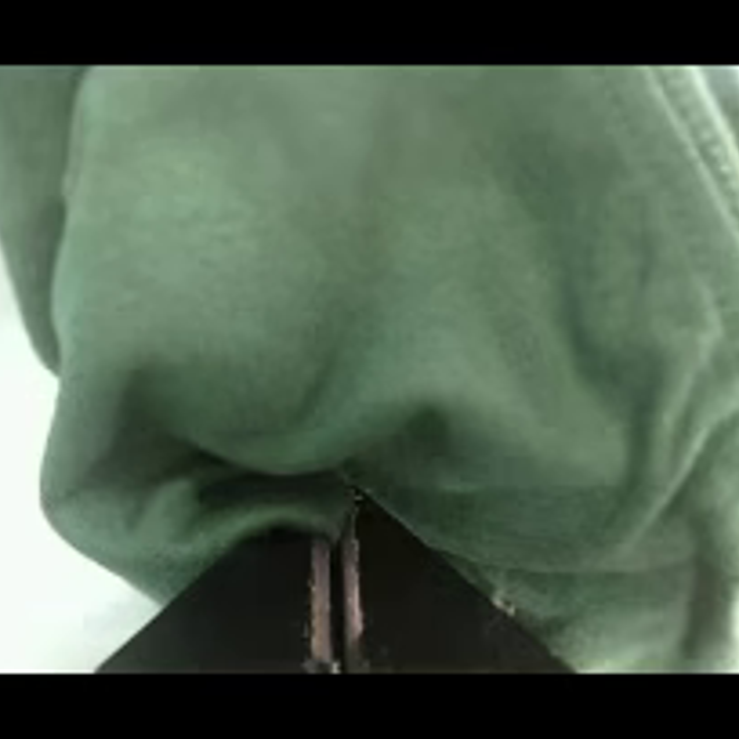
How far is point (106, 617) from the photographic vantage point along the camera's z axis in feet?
0.640

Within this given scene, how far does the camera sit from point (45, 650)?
18.4cm

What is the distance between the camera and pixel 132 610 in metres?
0.201

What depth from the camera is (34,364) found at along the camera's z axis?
163 mm

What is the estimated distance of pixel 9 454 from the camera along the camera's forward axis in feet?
0.537

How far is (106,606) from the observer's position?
0.194 m

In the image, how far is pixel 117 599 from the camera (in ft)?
0.645

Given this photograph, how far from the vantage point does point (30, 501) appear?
0.563ft
